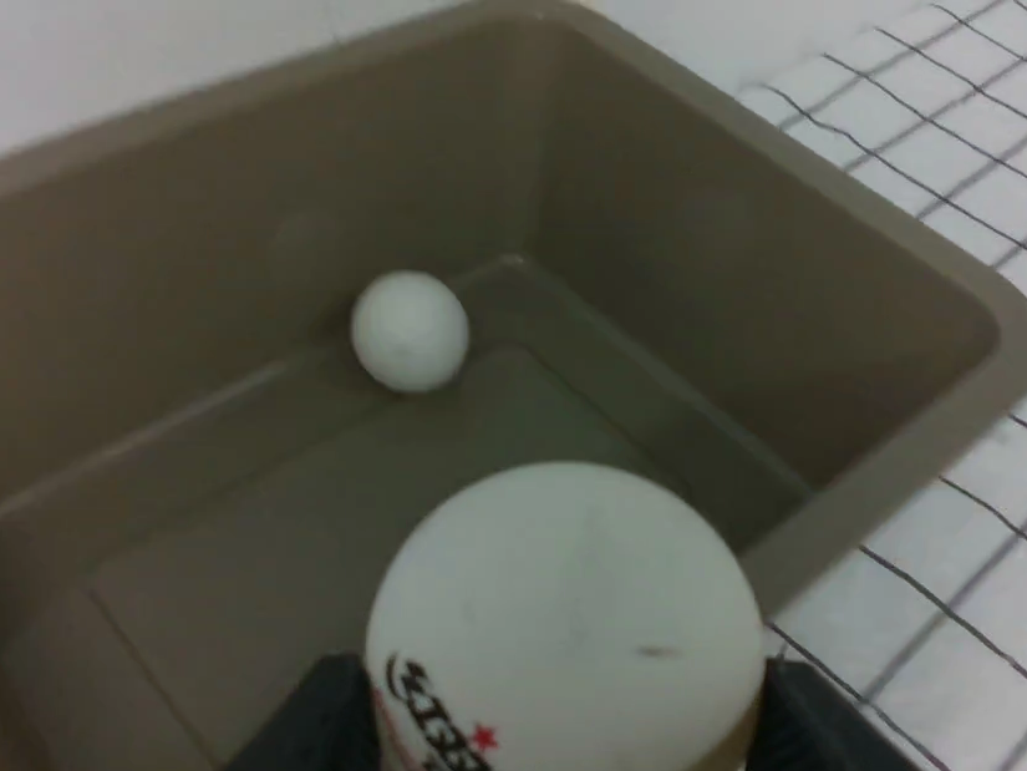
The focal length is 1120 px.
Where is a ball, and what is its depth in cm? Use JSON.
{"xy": [565, 645], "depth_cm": 10.0}
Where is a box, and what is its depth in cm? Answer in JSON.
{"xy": [90, 477], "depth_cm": 36.2}
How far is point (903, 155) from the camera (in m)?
0.535
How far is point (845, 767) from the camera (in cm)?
9.2
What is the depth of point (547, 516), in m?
0.108
